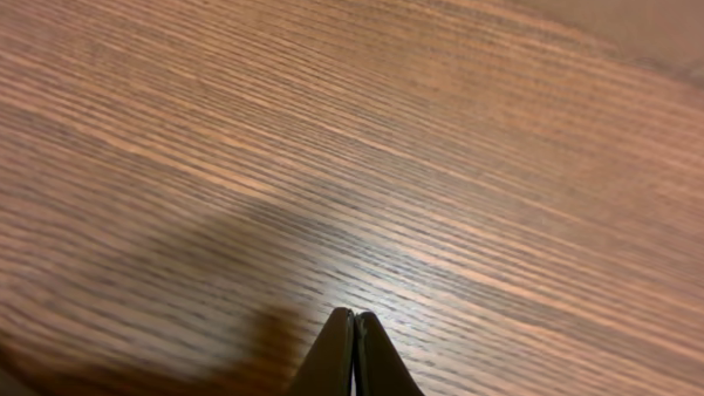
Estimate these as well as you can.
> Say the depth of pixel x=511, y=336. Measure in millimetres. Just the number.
163
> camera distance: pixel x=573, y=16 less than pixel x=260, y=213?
No.
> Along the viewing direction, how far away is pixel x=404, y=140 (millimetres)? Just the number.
183
